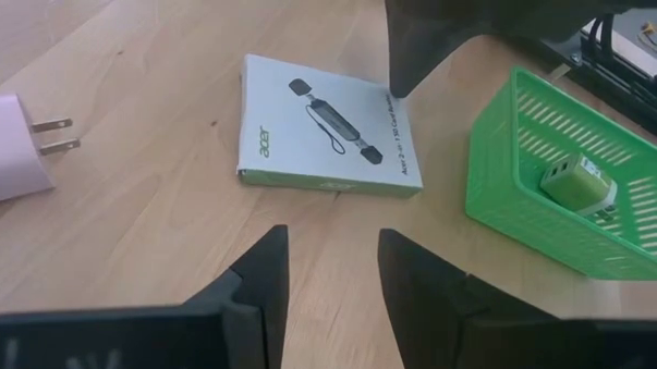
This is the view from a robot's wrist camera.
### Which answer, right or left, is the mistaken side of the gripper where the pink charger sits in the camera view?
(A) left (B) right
(B)

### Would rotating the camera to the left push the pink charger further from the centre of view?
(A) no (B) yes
(A)

